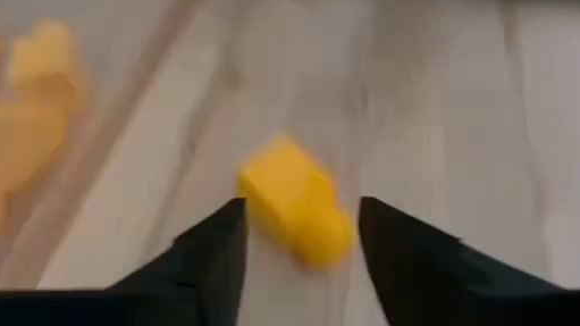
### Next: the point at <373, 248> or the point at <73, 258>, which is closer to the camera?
point at <373, 248>

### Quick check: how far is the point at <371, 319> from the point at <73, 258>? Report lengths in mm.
141

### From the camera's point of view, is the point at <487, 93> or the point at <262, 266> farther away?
point at <487, 93>

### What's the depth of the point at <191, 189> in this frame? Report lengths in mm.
195

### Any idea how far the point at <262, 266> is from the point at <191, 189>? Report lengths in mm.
57

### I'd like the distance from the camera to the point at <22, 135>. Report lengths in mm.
176

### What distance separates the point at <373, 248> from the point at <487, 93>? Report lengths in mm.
190

